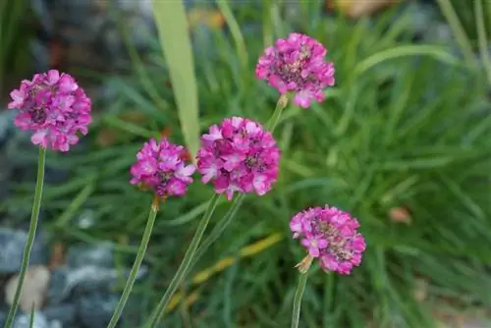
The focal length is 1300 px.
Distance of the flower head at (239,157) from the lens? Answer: 33.3 cm
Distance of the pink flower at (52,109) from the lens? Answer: 34.0 cm
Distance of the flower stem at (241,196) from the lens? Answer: 36.5 cm
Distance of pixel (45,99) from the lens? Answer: 34.0 cm
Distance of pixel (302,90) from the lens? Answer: 35.7 cm
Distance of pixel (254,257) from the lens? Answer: 53.7 cm
